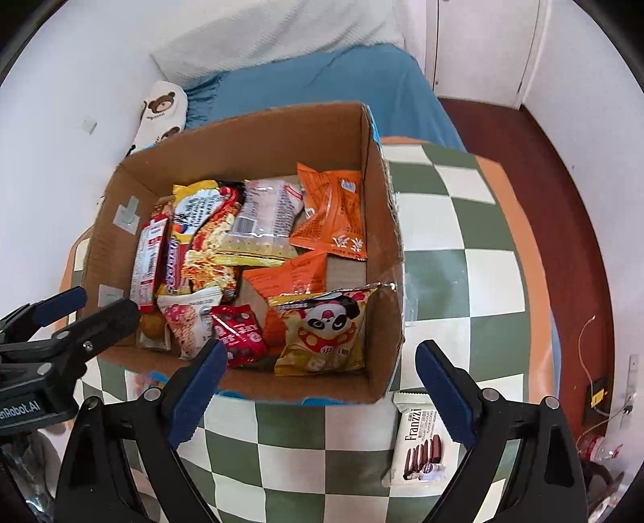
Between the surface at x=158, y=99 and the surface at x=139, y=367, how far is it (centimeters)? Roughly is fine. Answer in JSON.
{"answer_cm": 145}
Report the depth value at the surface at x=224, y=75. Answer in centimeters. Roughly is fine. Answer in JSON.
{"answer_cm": 105}
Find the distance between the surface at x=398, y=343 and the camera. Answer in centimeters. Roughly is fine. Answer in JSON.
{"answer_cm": 14}
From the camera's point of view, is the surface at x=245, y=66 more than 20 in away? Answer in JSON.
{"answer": true}
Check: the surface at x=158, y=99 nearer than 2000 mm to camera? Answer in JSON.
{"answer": true}
